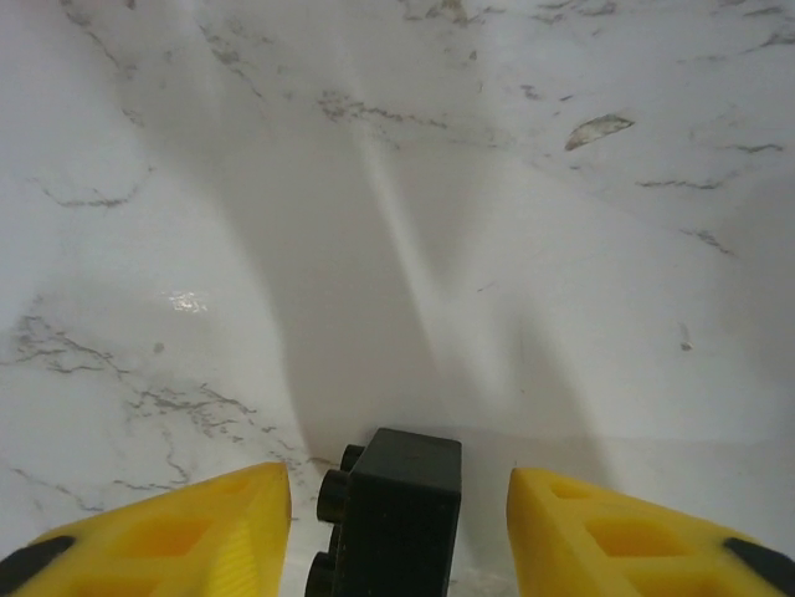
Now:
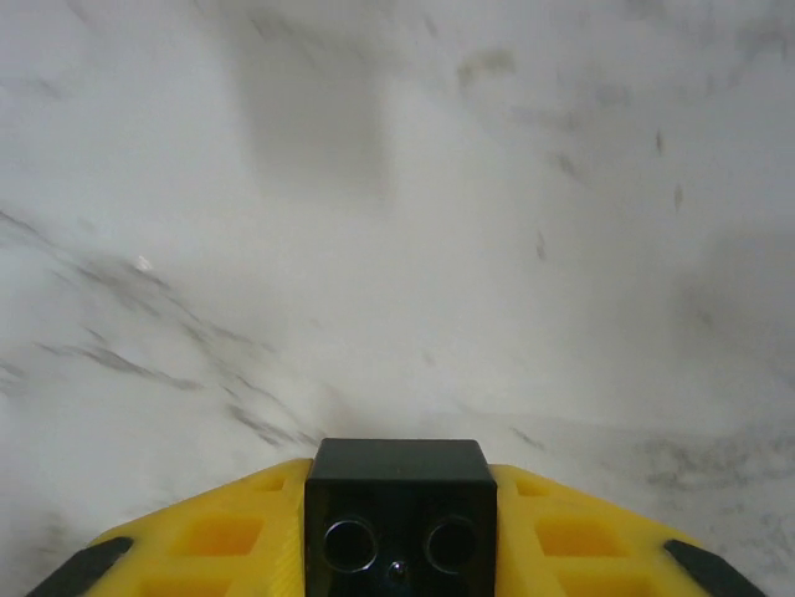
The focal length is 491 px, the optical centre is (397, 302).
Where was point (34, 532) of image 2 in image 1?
out of view
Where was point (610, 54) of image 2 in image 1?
[753, 99]
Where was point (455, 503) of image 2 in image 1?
on the gripper
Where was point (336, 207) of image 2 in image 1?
[434, 309]
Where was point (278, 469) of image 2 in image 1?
on the gripper
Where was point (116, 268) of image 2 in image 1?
[193, 393]
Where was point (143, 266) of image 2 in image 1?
[223, 390]
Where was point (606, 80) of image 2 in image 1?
[750, 131]
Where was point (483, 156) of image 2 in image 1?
[605, 236]
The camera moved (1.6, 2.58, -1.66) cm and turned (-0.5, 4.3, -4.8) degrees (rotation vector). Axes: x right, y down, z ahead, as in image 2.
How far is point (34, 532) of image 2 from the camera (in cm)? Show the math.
Same point in image 1: out of view, so can't triangulate
Estimated depth ≈ 13.2 cm
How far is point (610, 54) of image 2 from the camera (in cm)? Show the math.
Same point in image 1: (753, 99)
Lens distortion: small
With the camera's turn undone = (753, 99) rotated by (0.5, -4.3, 4.8) degrees = (715, 132)
Disparity in x = 715 − 610 = 105 px
Pixels from centre = 715 − 397 = 318 px
Depth = (focal length × move right − pixels from centre × move ahead) / disparity = (491 × 1.6 − 318 × (-1.66)) / 105 = (785.6 − (-527.88)) / 105 = 1313.48 / 105 = 12.5 cm
